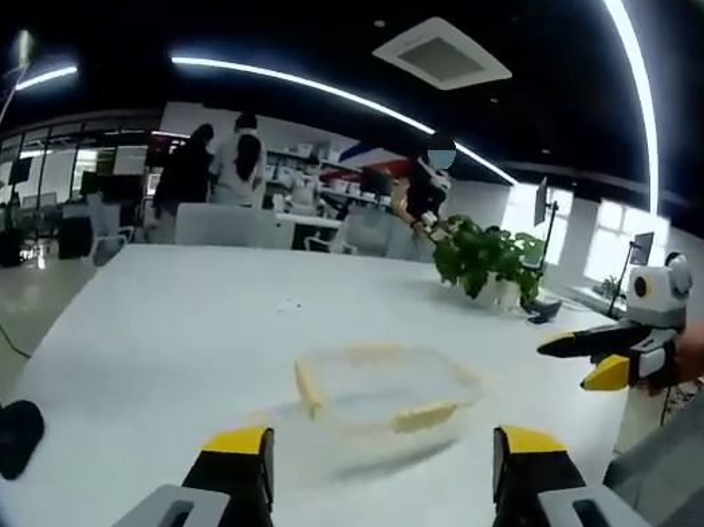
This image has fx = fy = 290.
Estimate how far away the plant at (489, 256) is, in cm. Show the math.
Physical size ≈ 21.1 cm
Endpoints: (479, 293), (498, 228)
Size in the image = √((498 - 479)² + (293 - 228)²) = 68 px
Depth = focal length × physical size / size in the image = 290 × 21.1 / 68 = 90.0 cm
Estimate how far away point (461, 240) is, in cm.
82.0
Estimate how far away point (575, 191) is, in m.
4.71
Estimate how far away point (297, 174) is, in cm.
432.0
